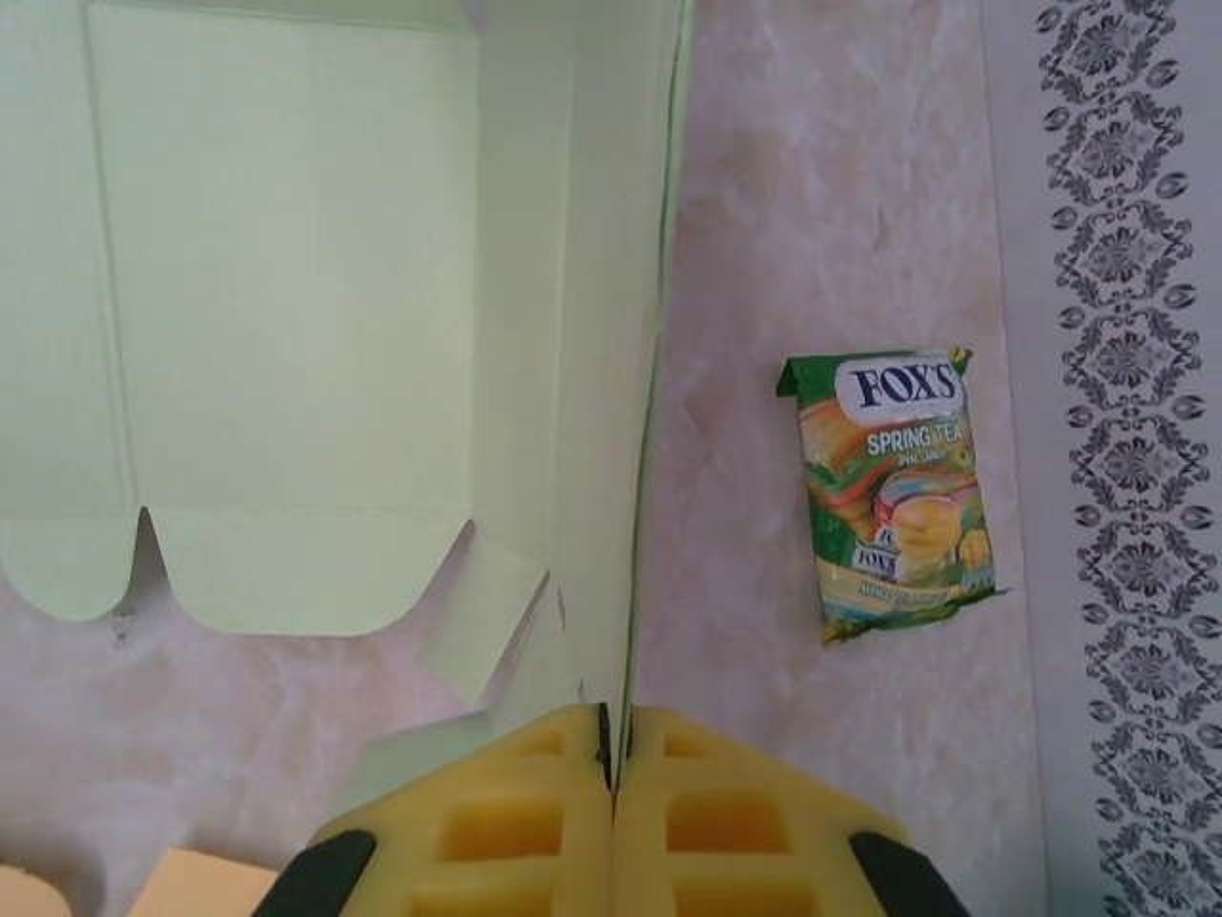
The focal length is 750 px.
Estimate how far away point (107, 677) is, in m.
0.232
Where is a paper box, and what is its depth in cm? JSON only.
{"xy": [333, 249], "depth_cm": 21.9}
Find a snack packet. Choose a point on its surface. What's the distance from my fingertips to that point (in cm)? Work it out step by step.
Where the fingertips would meet: pixel (616, 750), depth ≈ 9.3 cm
Snack packet: pixel (898, 511), depth ≈ 37.9 cm
Ahead = object depth − fingertip depth = 37.9 − 9.3 = 28.6 cm
Right of the fingertips ≈ 14.4 cm
Down from the fingertips ≈ -1.3 cm
Straight-line distance = √(ahead² + right² + down²) = √(28.6² + 14.4² + (-1.3)²) = 32.0 cm
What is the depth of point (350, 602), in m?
0.239
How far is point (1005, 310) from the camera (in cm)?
48.1
